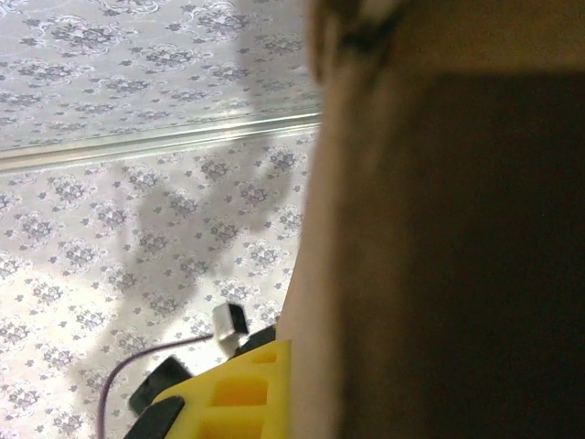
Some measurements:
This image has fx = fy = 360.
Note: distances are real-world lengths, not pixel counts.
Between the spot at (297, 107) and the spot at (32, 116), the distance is forty centimetres.
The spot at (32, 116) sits forty-eight centimetres from the camera.
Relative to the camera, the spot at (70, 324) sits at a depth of sixty-three centimetres.
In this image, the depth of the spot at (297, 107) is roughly sixty-three centimetres.
